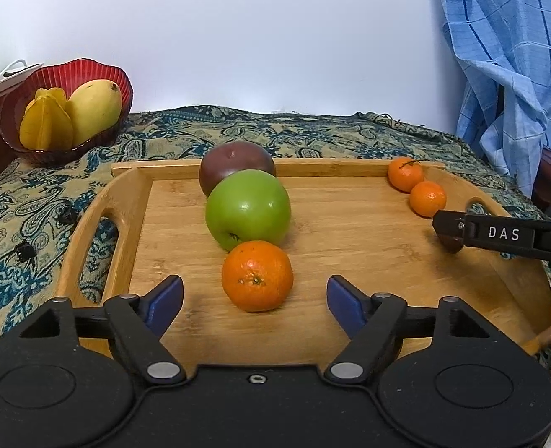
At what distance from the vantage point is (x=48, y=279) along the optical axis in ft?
0.607

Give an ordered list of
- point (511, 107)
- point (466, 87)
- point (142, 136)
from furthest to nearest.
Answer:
point (466, 87), point (511, 107), point (142, 136)

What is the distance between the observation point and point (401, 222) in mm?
270

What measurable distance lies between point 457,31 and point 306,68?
1.199 ft

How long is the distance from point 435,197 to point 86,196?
33.2cm

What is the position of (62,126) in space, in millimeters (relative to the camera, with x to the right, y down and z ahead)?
(-260, -116, 304)

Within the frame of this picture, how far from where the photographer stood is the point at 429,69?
0.619m

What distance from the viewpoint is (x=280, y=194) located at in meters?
0.202

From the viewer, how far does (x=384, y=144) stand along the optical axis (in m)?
0.451

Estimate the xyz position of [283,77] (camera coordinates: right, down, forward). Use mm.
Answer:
(20, -297, 591)

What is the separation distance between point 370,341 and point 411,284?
16.0 centimetres

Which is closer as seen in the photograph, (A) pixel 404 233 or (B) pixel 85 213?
(B) pixel 85 213

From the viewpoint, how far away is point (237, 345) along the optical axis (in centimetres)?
16.7

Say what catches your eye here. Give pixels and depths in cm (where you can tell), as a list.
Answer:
- wooden tray [141,208]: 24.8 cm
- red bowl [107,78]
- dark purple fruit [235,168]
- mandarin [257,275]: 16.6 cm
- green apple [248,208]: 19.0 cm

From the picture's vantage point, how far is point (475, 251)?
9.70 inches

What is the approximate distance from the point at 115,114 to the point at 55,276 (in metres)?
0.255

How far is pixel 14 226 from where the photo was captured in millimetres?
228
